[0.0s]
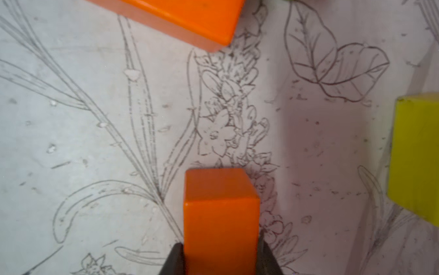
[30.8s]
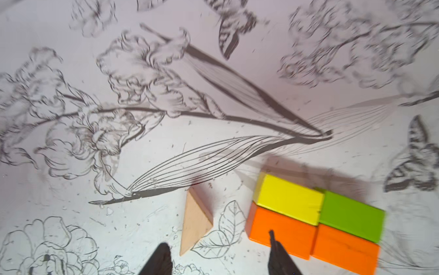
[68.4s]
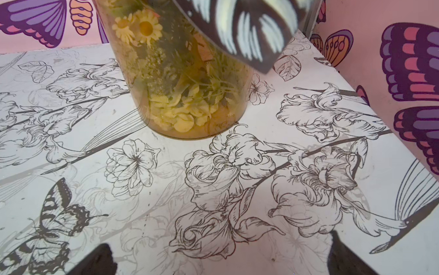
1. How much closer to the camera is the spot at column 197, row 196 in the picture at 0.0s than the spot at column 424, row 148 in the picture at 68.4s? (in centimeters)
18.9 cm
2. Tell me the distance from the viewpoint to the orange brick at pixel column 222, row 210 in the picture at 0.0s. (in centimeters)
approx. 8.4 cm
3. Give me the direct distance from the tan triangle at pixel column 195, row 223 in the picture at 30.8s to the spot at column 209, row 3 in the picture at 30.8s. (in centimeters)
approx. 23.6 cm
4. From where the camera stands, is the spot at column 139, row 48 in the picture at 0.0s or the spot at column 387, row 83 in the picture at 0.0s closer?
the spot at column 139, row 48 in the picture at 0.0s
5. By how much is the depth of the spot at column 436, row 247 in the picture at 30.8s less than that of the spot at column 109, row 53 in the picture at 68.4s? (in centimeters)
11.6 cm
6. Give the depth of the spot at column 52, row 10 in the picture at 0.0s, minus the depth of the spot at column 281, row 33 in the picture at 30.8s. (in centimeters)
-17.6 cm
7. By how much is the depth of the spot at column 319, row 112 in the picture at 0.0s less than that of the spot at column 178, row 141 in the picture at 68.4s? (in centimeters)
12.8 cm
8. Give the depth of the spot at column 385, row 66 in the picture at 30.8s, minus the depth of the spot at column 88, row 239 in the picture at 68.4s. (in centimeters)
7.5 cm
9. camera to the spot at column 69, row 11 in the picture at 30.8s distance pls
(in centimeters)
approx. 26.1 cm
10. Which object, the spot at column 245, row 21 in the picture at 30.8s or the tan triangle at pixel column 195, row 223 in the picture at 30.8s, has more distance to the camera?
the spot at column 245, row 21 in the picture at 30.8s
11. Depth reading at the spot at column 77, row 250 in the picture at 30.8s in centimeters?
approx. 23.5 cm
